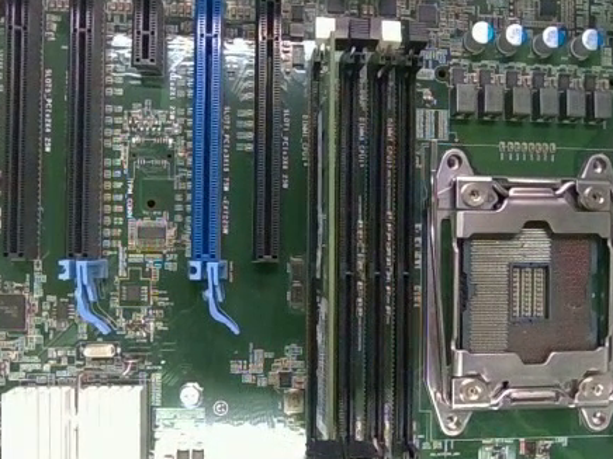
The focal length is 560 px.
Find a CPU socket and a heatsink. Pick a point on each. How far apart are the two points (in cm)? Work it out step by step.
CPU socket: pixel (527, 281), depth ≈ 20.2 cm
Heatsink: pixel (75, 449), depth ≈ 18.2 cm
Offset in the image plane ≈ 16.6 cm
Depth offset = 20.2 − 18.2 = 2.0 cm
Total distance = √(offset in the image plane² + depth offset²) = √(16.6² + 2.0²) = 16.7 cm
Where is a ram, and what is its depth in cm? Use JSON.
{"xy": [329, 249], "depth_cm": 19.4}
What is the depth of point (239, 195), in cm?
19.4
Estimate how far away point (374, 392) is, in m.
0.196
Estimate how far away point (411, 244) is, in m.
0.198
